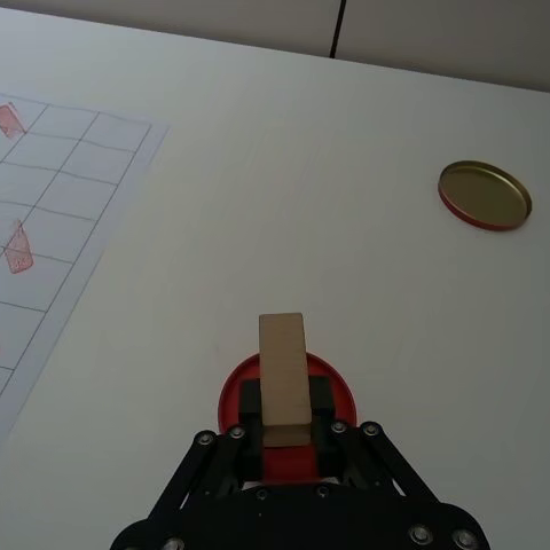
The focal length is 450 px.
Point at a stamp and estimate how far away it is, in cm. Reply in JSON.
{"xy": [284, 370], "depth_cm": 16.8}
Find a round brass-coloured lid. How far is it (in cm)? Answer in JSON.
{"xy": [485, 194], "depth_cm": 31.3}
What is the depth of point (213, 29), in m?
0.390
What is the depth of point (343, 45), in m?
0.391
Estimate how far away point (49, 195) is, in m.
0.275
